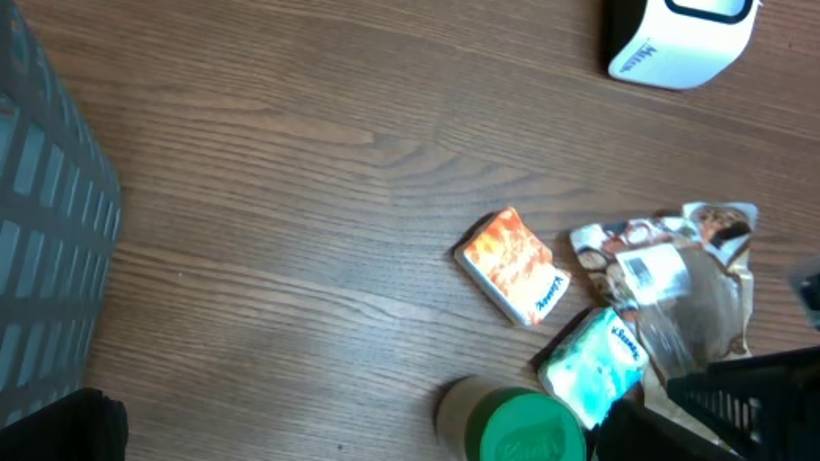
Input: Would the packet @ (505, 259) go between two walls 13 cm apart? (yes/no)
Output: Yes
